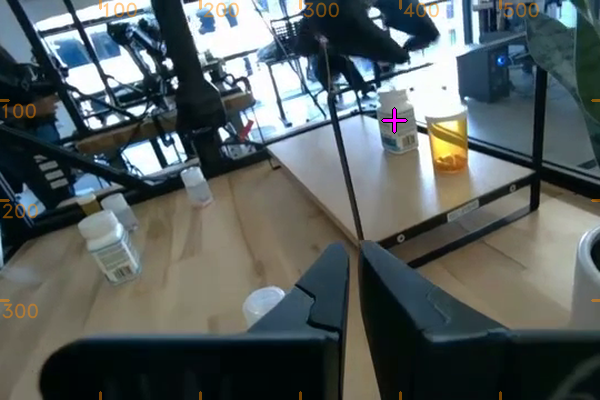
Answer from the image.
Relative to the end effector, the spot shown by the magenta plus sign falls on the right.
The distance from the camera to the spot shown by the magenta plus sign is 17.5 in.
